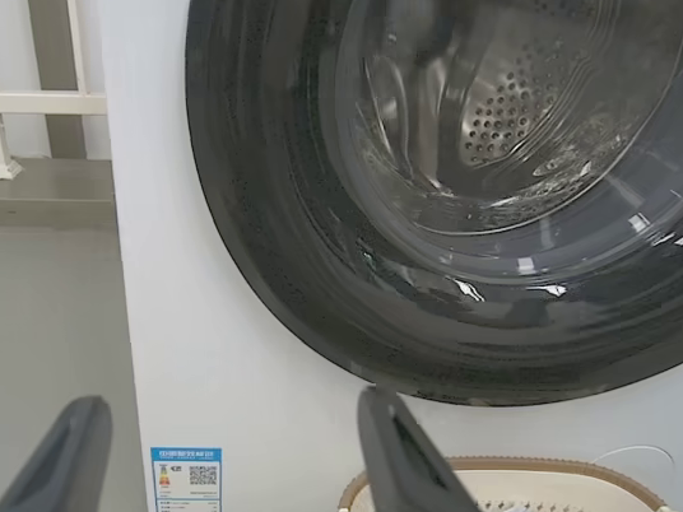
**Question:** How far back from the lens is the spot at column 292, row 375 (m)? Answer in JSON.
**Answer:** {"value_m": 0.512}

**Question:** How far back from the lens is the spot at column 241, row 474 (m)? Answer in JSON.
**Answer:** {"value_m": 0.558}

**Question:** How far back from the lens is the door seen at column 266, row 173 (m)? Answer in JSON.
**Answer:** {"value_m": 0.405}

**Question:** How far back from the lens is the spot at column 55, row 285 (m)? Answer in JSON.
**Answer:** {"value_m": 0.985}

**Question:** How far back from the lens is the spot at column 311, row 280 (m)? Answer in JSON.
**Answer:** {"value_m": 0.442}

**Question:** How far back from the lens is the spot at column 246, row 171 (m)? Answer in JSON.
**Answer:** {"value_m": 0.400}

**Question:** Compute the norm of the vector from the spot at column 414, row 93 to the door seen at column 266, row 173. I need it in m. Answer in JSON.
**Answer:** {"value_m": 0.130}

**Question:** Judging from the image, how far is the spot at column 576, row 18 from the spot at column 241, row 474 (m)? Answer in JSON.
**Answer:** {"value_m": 0.448}

